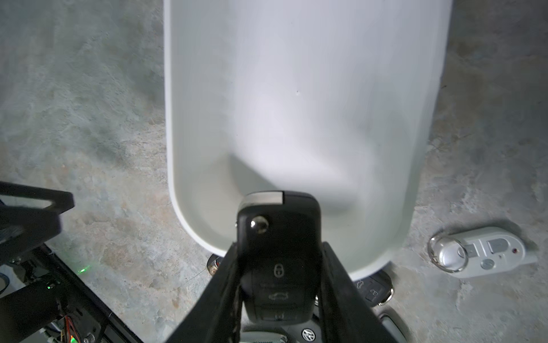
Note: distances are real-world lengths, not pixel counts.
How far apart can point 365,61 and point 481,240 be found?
15.6 cm

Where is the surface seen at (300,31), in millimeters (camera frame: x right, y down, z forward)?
(21, -111, 166)

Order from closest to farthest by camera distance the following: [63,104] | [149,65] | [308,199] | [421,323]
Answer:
[308,199] → [421,323] → [149,65] → [63,104]

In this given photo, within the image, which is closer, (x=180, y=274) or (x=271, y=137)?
(x=271, y=137)

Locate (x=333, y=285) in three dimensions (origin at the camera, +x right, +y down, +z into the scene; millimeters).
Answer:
(20, 36, 65)

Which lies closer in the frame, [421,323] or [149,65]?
[421,323]

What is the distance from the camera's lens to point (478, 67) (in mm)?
138

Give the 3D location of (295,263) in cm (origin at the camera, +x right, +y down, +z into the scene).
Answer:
(0.8, 3.4, 7.5)

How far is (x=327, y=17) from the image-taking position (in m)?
0.158

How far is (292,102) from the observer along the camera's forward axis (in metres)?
0.172

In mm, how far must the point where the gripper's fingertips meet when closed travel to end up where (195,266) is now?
164

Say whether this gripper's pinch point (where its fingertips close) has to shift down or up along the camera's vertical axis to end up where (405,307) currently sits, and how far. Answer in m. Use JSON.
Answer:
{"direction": "down", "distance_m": 0.059}

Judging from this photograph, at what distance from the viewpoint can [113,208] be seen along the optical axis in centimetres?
24.6

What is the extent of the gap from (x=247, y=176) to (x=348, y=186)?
0.305ft

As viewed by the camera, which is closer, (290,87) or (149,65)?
(290,87)

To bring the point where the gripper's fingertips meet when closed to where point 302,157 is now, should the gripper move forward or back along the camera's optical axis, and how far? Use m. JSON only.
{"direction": "forward", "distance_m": 0.077}

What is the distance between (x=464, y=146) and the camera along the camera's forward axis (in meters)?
0.144

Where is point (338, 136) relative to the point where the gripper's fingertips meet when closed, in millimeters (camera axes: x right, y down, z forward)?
(52, -77, 66)

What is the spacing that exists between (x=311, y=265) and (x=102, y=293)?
0.335 metres

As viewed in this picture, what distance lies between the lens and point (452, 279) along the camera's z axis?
0.155m

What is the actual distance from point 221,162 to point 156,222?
121 mm

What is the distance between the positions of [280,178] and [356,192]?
6.8 cm

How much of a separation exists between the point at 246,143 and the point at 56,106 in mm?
286

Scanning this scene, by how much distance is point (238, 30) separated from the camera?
18.0cm

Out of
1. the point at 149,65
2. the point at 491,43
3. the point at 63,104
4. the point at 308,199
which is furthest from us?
the point at 63,104

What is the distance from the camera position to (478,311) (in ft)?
0.498

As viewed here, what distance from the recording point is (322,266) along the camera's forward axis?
78mm
